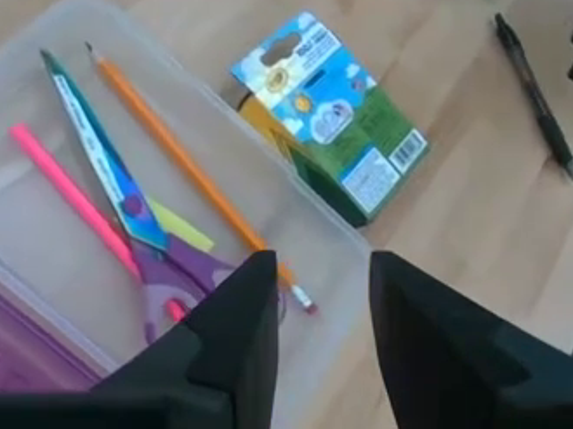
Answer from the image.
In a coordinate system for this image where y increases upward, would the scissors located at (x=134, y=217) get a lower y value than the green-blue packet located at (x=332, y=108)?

Yes.

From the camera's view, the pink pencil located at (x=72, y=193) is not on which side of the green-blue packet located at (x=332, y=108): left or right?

Right.

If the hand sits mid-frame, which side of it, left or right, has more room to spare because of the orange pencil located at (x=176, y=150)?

Right.

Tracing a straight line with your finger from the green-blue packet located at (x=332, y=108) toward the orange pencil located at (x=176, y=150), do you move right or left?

Left.

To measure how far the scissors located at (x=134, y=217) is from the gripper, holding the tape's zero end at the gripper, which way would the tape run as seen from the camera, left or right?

Left.

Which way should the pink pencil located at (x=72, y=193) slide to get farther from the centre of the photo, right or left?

Left.

